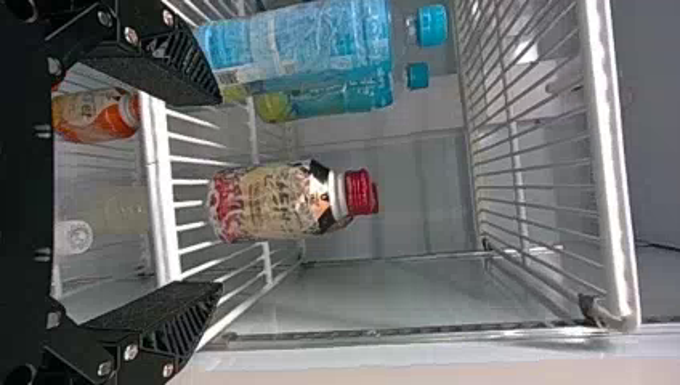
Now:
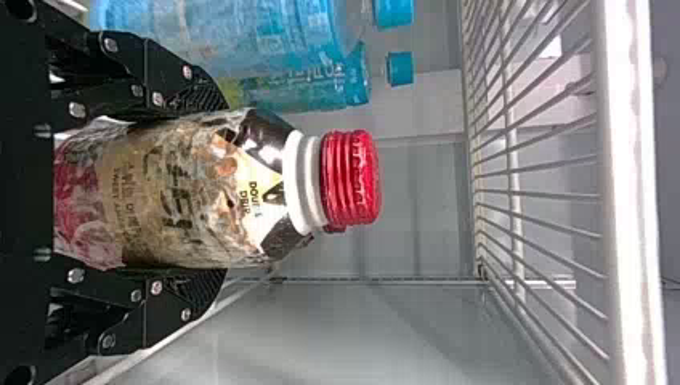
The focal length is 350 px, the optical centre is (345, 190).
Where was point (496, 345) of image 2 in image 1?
[511, 289]
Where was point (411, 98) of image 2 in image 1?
[417, 99]
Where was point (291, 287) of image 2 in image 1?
[321, 269]
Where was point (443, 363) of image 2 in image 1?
[475, 301]
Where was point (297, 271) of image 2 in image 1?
[323, 258]
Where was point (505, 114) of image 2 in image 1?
[506, 111]
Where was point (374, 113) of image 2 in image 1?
[385, 113]
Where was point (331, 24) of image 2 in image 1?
[389, 46]
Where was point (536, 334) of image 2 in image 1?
[541, 276]
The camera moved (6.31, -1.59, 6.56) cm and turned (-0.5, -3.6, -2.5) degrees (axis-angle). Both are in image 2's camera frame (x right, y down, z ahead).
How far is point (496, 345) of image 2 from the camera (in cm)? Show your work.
Match in image 1: (511, 289)
Lens distortion: small
With the camera's turn undone = (511, 289) rotated by (0.5, 3.6, 2.5) degrees = (534, 297)
Disparity in y = 297 - 345 = -48 px
Pixels from centre = 297 - 190 = 107 px
Depth = (focal length * move down - pixels from centre * move ahead) / disparity = (350 * (-1.59) - 107 * 6.56) / (-48) = (-556.5 - 701.92) / (-48) = -1258.42 / (-48) = 26.2 cm
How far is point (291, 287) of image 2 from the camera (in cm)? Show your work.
Match in image 1: (321, 269)
Lens distortion: small
With the camera's turn undone = (321, 269) rotated by (0.5, 3.6, 2.5) degrees = (340, 265)
Disparity in x = 340 - 291 = 49 px
Pixels from centre = 340 - 345 = -5 px
Depth = (focal length * move right - pixels from centre * move ahead) / disparity = (350 * 6.31 - (-5) * 6.56) / 49 = (2208.5 - (-32.8)) / 49 = 2241.3 / 49 = 45.7 cm
